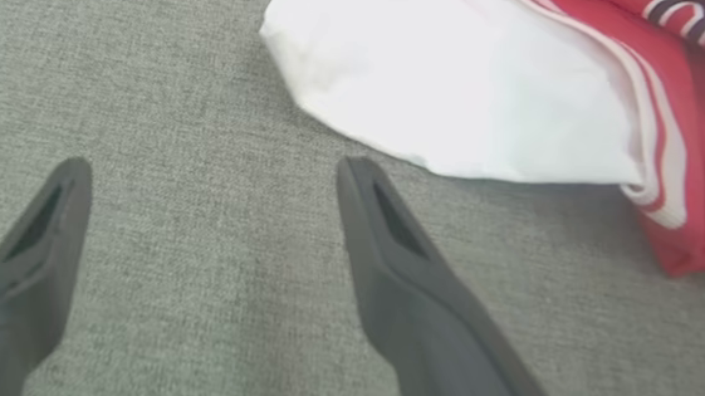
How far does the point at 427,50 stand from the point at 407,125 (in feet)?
0.10

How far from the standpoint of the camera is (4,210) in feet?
0.46

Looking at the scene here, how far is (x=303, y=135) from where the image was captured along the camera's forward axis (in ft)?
0.59

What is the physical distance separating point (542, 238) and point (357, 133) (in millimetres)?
59

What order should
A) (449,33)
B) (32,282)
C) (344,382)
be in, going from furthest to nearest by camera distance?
1. (449,33)
2. (344,382)
3. (32,282)

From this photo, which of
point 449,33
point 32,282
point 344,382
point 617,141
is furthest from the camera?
point 449,33

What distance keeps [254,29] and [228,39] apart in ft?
0.04

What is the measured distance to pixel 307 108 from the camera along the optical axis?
18.2cm

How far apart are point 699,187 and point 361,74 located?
9.5 cm

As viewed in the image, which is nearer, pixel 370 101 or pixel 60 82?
pixel 60 82

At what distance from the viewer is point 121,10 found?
18.7 cm

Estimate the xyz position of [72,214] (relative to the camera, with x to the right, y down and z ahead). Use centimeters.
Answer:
(-4.3, 0.3, 8.8)

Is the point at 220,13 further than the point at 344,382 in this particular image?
Yes

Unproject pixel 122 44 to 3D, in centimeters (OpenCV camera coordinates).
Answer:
(-7.1, -4.9, 17.9)

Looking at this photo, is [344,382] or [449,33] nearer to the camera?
[344,382]

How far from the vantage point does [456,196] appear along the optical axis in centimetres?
18.6

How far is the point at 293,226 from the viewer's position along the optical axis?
0.540 ft

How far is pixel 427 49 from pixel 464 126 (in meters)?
0.03

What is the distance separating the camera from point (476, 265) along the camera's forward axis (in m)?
0.17

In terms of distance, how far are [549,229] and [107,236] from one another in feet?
0.41

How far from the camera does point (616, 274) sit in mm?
189

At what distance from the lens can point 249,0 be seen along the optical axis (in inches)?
8.18

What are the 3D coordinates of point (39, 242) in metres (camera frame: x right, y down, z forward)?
(-0.045, 0.007, 0.082)
